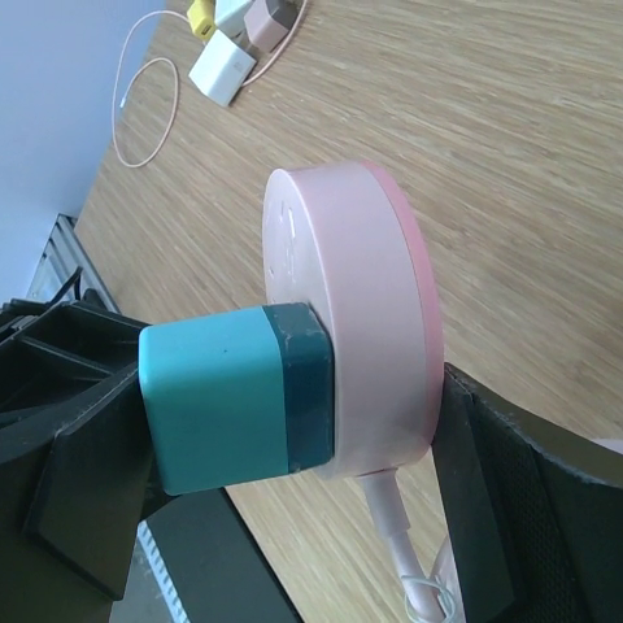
Quick check: width of the teal plug?
Options: 9 centimeters | 2 centimeters | 4 centimeters
4 centimeters
Where along the depth axis is the teal plug, counting from the camera?
Options: 17 centimeters | 8 centimeters | 11 centimeters | 25 centimeters
11 centimeters
